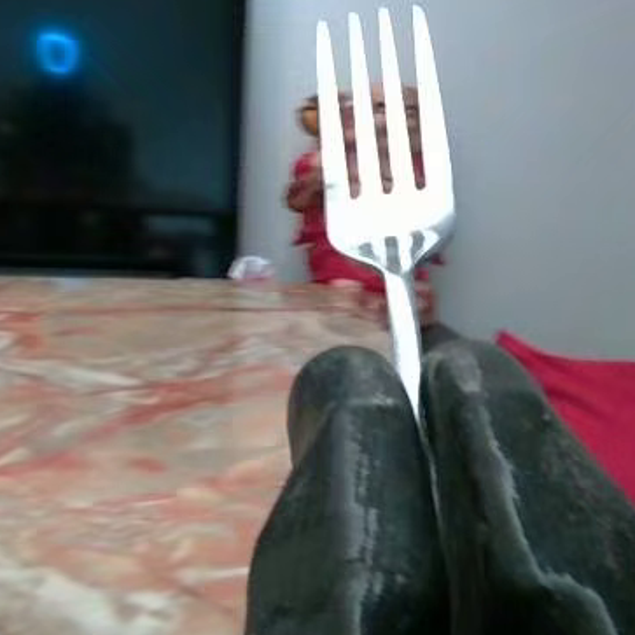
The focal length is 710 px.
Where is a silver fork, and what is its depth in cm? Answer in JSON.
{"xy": [389, 230], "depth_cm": 12.2}
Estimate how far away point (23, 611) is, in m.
0.306
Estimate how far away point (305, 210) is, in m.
1.285
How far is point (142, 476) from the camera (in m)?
0.425
